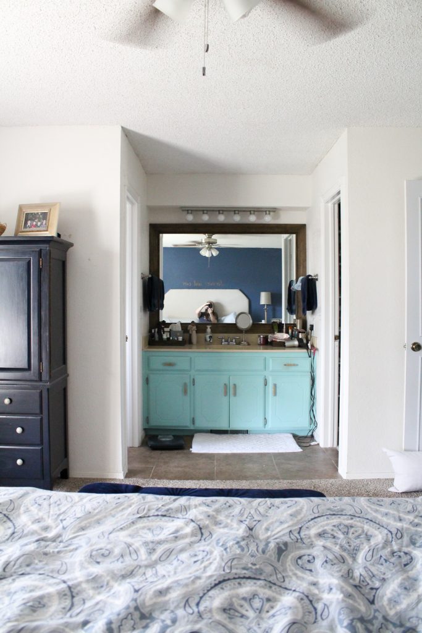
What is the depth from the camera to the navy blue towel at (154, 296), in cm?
396.9
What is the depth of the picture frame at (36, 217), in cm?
284.6
